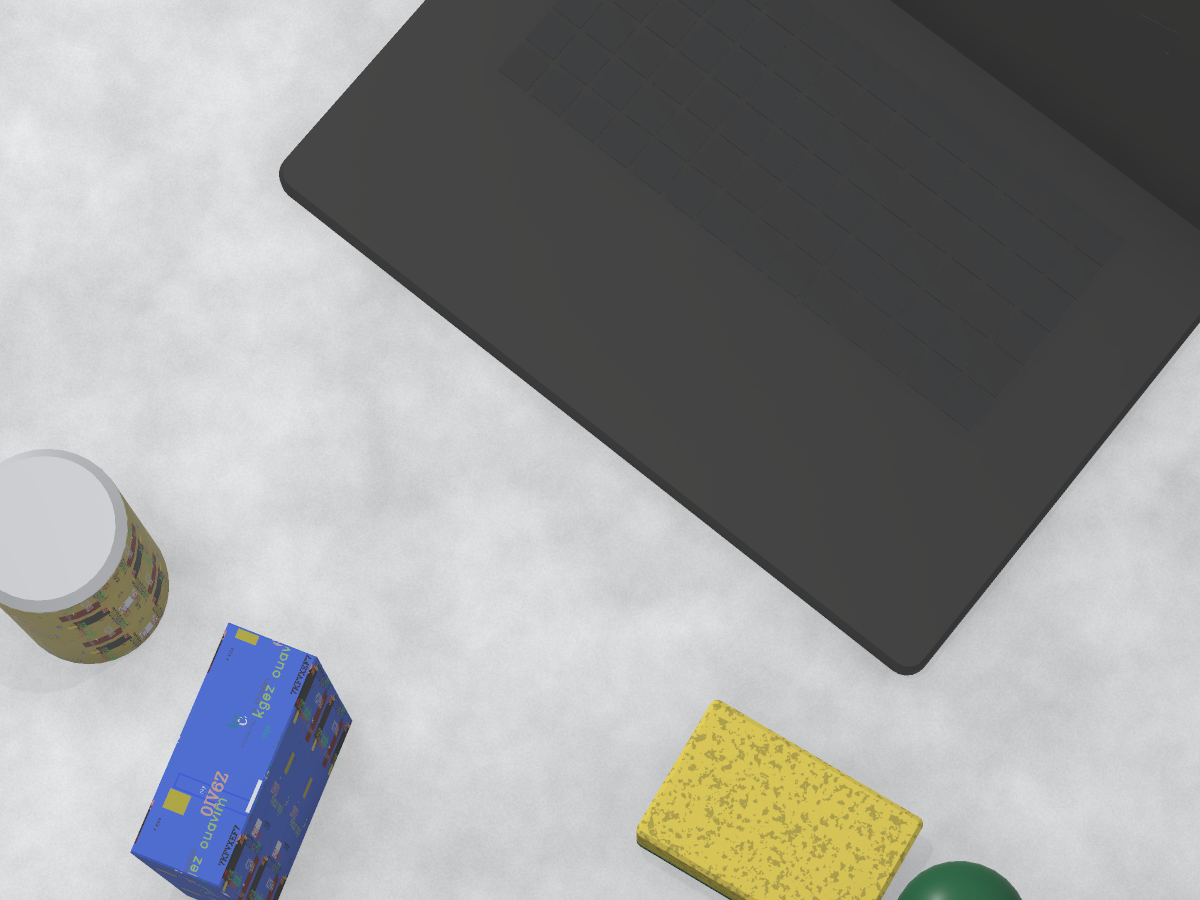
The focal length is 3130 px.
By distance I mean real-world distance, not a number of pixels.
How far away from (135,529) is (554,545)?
0.192 m

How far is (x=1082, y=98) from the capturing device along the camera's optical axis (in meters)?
1.350

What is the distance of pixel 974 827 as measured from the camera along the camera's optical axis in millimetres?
1317

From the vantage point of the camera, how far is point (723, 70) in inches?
54.61

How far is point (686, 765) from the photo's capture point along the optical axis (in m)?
1.288

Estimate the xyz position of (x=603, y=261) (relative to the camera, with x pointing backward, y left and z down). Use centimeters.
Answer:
(-136.7, -0.2, -8.2)

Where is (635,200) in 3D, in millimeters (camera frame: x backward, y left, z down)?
(-1374, -16, -109)

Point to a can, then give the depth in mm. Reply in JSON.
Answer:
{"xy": [76, 559], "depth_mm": 1225}

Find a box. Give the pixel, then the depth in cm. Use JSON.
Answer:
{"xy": [245, 772], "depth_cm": 117.2}

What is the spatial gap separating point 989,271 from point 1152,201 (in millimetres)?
79

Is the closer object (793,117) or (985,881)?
(985,881)

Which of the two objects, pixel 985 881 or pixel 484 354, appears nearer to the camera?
pixel 985 881

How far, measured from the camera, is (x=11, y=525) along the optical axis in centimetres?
122.8

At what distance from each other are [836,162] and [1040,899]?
331mm

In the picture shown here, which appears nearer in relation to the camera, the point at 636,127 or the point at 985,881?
the point at 985,881

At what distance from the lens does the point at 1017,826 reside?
131.7 centimetres

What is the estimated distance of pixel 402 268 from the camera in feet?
4.486

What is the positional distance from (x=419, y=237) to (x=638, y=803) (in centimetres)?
26.5

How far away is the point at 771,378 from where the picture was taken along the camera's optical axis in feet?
4.441
